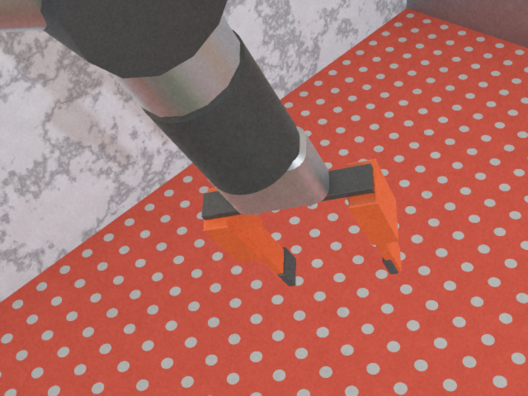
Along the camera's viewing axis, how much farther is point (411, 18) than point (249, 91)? 89.7 cm.
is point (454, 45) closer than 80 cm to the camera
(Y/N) N.
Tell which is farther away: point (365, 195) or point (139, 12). Point (365, 195).
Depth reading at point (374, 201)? 38.0 cm.
